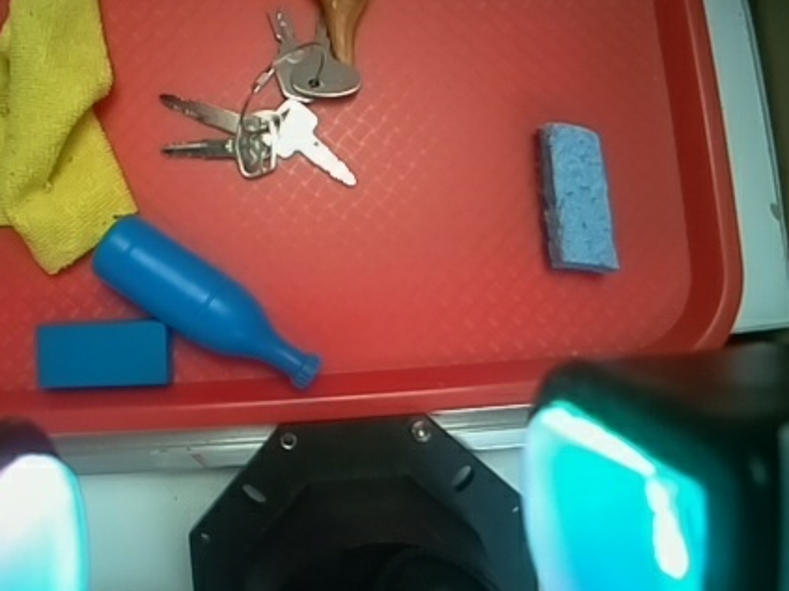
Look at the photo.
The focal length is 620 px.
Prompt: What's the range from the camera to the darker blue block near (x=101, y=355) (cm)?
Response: 29.7

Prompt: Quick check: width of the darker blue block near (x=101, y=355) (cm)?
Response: 3.2

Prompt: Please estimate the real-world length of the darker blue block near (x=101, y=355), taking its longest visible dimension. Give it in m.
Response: 0.065

